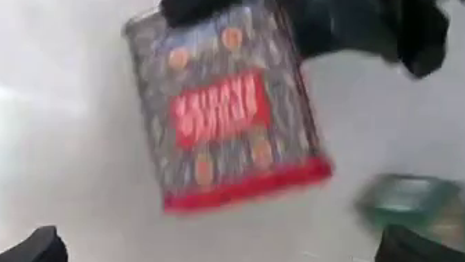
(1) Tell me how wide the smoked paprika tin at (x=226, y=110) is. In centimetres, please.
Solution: I'd say 5.9 centimetres.
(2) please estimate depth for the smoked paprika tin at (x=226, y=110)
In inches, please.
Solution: The smoked paprika tin at (x=226, y=110) sits about 6.2 inches away.
